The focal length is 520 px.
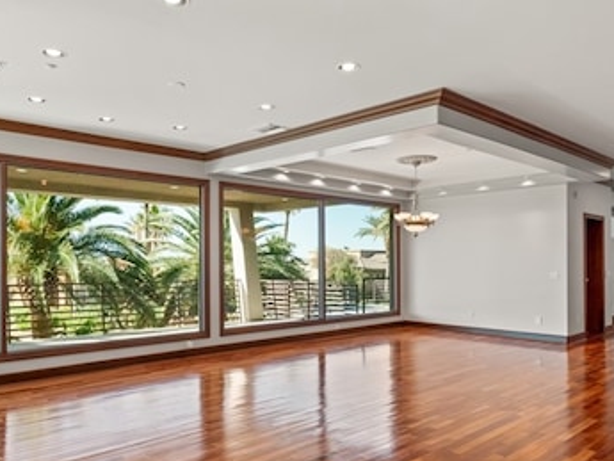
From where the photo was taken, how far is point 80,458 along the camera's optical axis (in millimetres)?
3413

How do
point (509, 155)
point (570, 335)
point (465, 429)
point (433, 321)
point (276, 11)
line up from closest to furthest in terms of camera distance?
point (276, 11) → point (465, 429) → point (509, 155) → point (570, 335) → point (433, 321)

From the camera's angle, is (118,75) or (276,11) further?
(118,75)

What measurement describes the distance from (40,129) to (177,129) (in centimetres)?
159

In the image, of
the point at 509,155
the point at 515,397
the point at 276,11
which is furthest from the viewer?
the point at 509,155

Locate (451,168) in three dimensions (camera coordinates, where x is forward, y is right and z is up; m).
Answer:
(8.77, 2.31, 0.97)

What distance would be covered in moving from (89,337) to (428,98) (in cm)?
524

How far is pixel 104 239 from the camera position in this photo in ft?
24.4

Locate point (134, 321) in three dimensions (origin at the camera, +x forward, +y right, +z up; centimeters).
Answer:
(742, -255, -134)

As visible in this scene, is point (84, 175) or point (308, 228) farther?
point (308, 228)

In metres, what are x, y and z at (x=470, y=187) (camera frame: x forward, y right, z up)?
(10.08, 3.03, 0.76)

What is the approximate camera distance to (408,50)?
4074mm

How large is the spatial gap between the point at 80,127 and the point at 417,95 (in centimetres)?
386

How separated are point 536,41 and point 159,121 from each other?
3.88m

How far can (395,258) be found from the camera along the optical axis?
1105 cm

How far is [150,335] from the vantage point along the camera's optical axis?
711 centimetres

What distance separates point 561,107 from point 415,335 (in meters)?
5.19

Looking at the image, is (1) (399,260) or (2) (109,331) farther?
(1) (399,260)

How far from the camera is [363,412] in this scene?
15.1 feet

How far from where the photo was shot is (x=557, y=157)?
6.98 metres

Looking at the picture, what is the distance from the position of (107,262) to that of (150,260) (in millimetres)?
654

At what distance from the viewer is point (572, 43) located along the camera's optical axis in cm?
401

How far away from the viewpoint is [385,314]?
35.2ft
